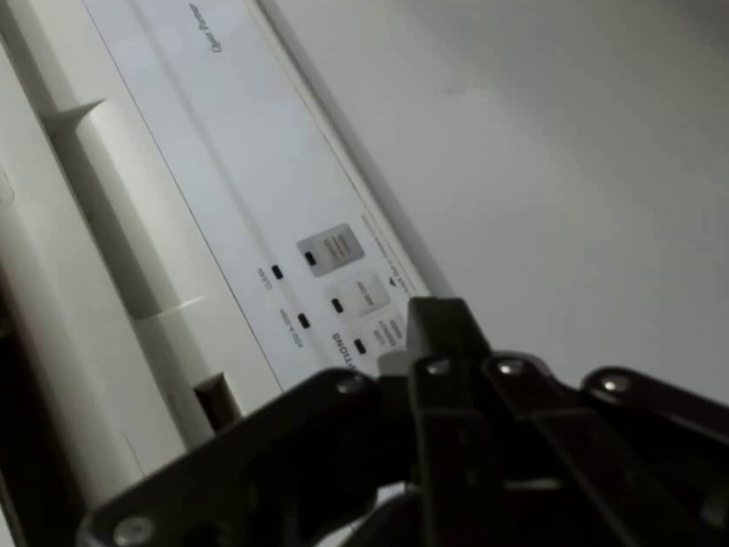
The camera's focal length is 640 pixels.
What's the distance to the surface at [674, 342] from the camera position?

That's 13.1 in.

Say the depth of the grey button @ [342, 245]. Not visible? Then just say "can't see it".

Approximately 10.2 in.

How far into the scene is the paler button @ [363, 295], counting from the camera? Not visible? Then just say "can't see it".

The paler button @ [363, 295] sits about 10.0 in away.

